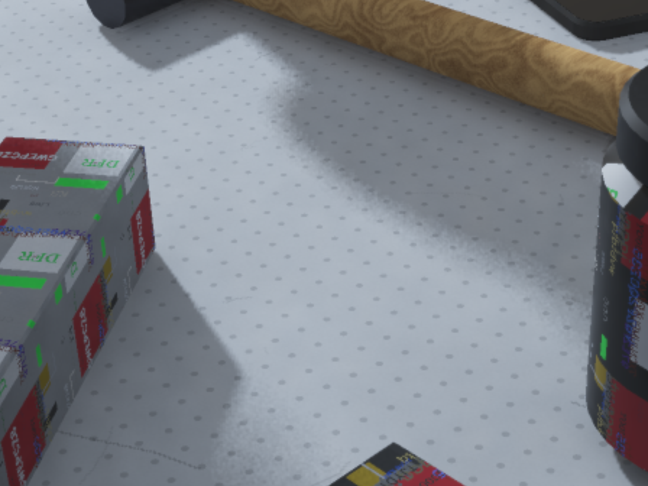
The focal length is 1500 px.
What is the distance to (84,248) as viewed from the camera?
1.352 feet

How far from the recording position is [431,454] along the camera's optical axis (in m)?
0.389

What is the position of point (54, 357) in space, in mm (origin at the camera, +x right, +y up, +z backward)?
(-71, -30, -395)

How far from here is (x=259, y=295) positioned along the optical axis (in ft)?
1.490

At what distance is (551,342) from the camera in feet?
1.407

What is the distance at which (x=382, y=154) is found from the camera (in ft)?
1.727

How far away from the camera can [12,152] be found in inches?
17.96

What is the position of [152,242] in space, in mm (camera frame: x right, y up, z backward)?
(-54, 0, -474)

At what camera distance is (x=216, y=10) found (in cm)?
63.8

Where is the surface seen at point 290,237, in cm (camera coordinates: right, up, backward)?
(-1.1, 0.2, -48.1)

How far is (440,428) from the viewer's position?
39.8 centimetres

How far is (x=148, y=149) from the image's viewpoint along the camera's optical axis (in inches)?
21.07
